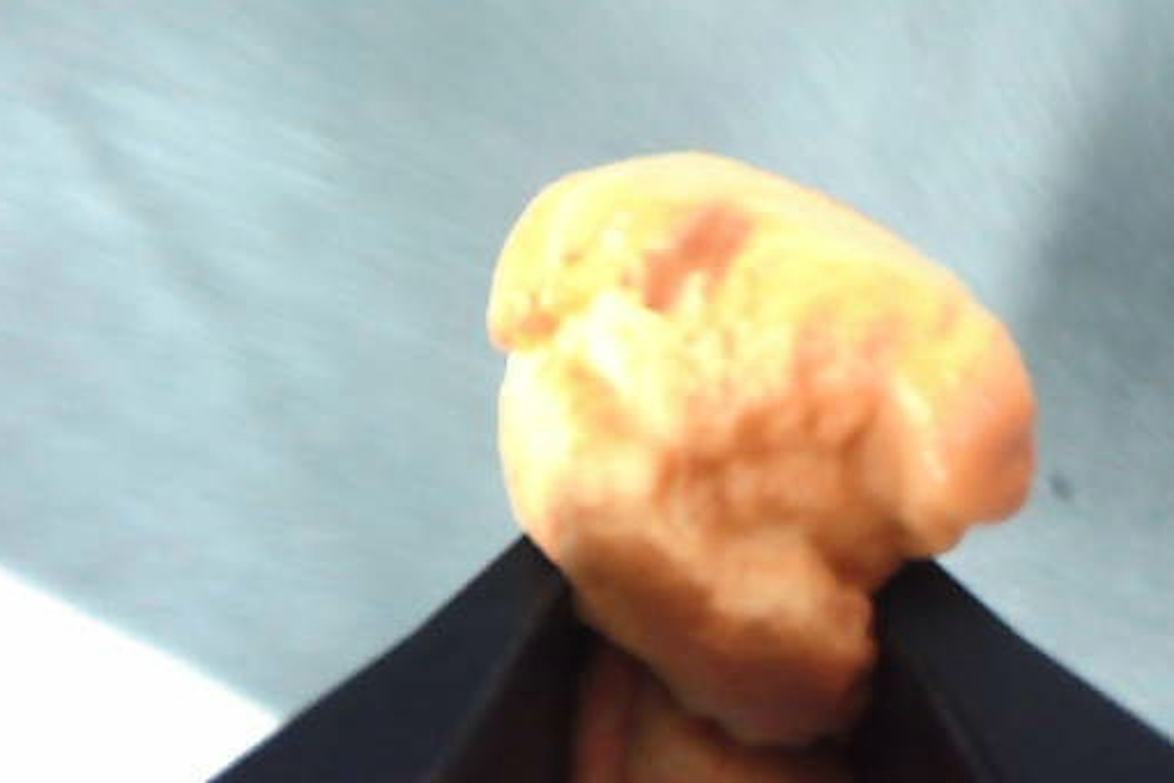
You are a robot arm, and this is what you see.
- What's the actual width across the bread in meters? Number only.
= 0.047
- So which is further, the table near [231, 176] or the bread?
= table
